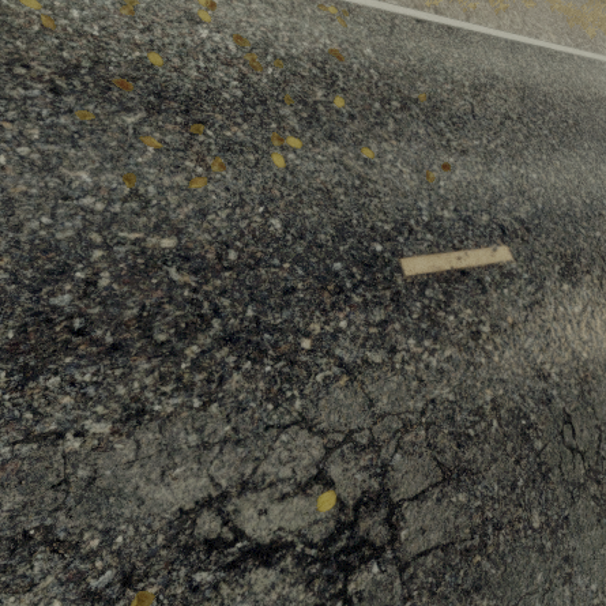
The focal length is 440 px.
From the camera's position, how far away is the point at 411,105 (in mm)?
4886

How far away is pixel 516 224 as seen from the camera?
482cm

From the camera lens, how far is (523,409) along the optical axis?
13.0 ft

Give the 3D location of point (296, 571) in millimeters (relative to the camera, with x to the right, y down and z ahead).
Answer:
(-30, 1723, 2854)

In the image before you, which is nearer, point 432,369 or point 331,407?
point 331,407

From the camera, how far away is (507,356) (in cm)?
410

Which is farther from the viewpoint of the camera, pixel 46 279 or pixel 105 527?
pixel 46 279

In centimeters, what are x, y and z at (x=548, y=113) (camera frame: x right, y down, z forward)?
(359, -277, 602)

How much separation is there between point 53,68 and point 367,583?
14.3 ft

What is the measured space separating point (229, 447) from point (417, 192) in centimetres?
304

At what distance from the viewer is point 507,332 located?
13.8 ft

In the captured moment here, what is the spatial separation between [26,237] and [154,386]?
1.24 meters

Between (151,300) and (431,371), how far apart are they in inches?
91.1

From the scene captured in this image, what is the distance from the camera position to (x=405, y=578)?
3.10m

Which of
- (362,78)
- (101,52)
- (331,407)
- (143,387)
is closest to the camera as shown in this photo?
(143,387)

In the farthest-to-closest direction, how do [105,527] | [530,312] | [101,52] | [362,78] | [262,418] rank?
1. [362,78]
2. [530,312]
3. [101,52]
4. [262,418]
5. [105,527]

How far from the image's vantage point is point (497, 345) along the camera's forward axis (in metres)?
4.10

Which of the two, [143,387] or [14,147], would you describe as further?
[14,147]

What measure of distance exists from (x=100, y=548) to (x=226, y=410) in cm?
99

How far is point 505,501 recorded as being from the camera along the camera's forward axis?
3.59 m

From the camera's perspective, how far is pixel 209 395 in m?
3.00

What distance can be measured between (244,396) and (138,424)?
2.22 ft

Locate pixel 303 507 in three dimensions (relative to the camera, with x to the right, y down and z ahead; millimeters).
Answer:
(14, 1377, 2984)
